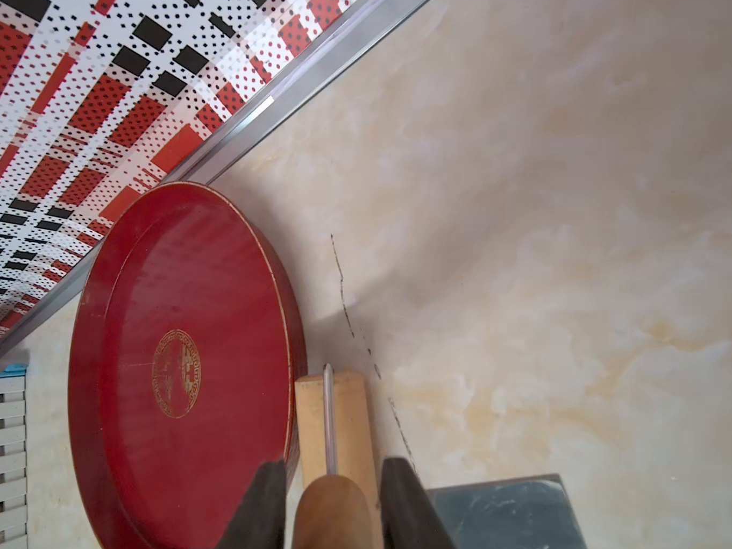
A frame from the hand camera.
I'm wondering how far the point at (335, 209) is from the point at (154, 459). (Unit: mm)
268 millimetres.
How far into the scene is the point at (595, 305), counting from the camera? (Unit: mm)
175 millimetres.
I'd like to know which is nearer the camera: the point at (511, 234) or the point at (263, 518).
The point at (263, 518).
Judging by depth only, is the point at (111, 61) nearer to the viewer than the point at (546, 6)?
No.
